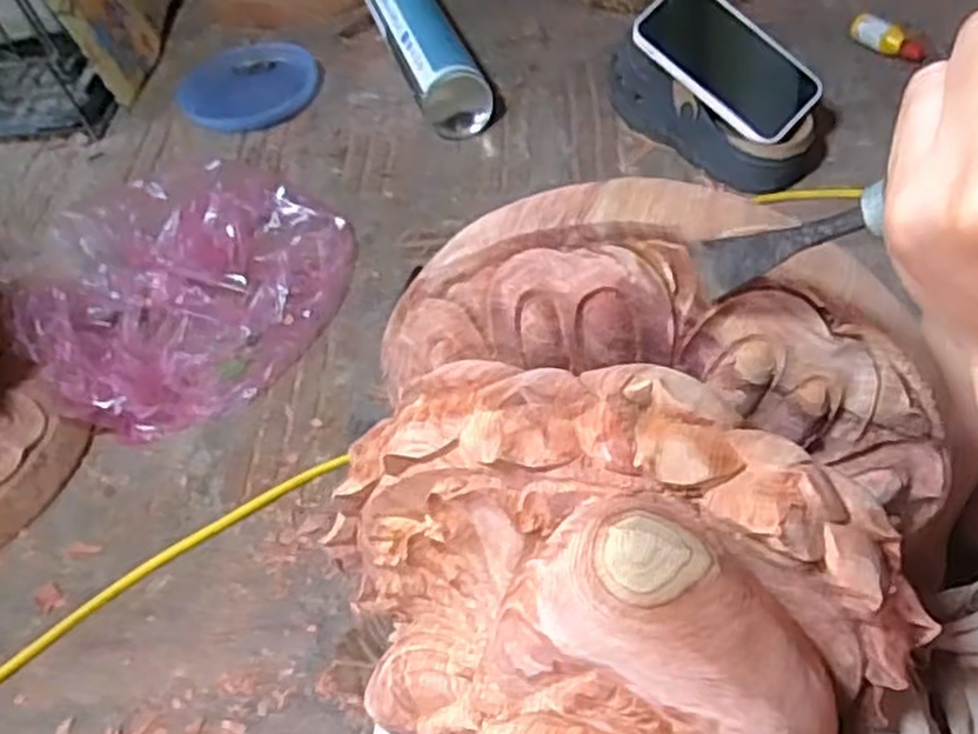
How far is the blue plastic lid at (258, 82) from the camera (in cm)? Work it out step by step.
Endpoints: (181, 110), (320, 67)
Physical span ~ 14.7 cm
Apparent span = sqrt((320 - 181)**2 + (110 - 67)**2) = 145 px
Focal length ~ 830 px
Distance = focal length * physical span / apparent span = 830 * 14.7 / 145 = 84.1 cm
